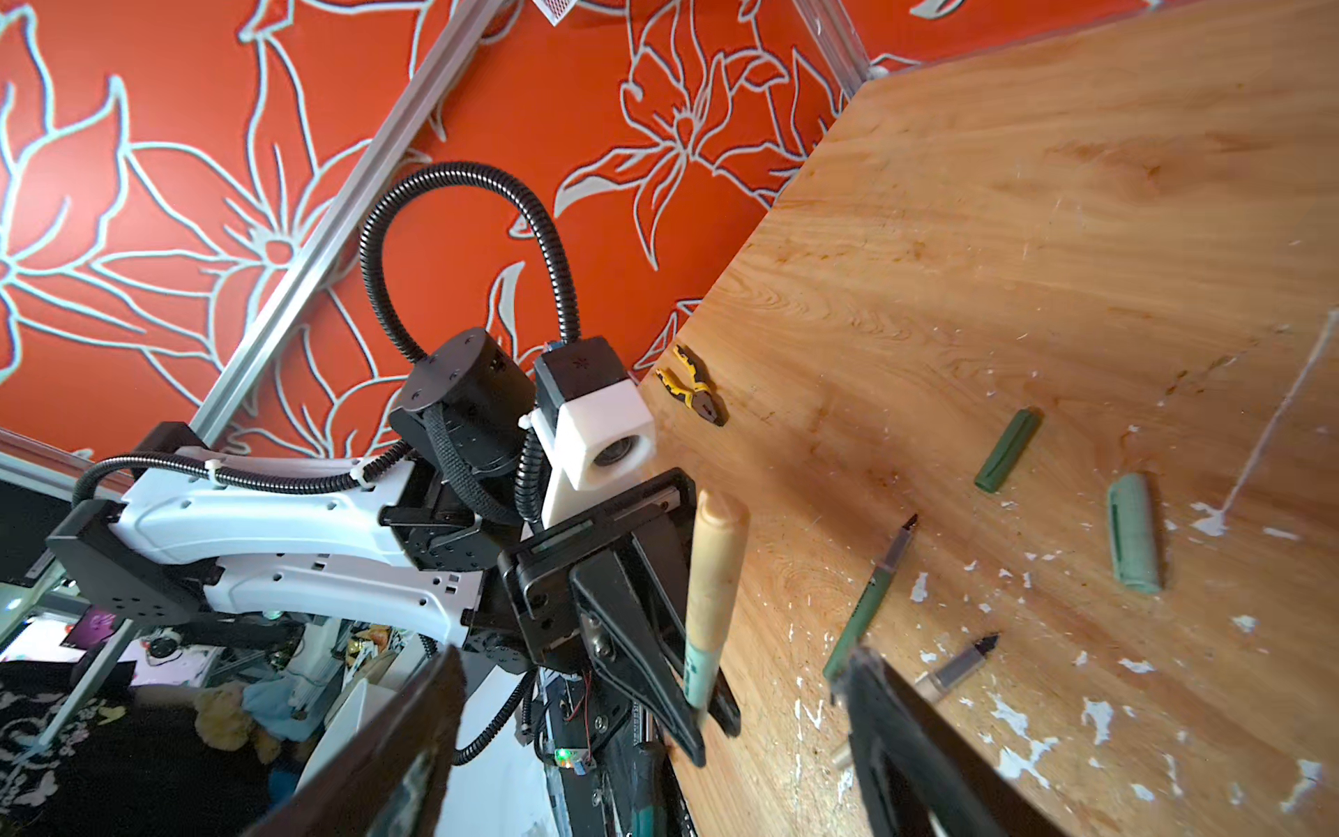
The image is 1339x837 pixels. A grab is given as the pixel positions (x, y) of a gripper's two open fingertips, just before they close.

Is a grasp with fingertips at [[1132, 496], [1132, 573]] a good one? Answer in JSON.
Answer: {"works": false, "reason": "too_narrow"}

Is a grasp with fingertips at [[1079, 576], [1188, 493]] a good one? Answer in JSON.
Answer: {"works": false, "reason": "slips"}

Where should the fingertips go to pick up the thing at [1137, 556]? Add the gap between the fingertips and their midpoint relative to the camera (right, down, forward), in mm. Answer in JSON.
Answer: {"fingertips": [[1082, 531], [1189, 536]], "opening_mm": 40, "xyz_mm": [256, 65, 251]}

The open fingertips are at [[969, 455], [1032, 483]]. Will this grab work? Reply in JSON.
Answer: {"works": true}

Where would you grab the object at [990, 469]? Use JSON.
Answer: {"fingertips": [[981, 445], [1037, 464]]}

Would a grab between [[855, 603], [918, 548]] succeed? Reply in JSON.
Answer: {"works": false, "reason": "slips"}

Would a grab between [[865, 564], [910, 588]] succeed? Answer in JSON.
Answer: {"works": true}

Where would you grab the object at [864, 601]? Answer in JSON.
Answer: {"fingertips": [[868, 562], [909, 586]]}

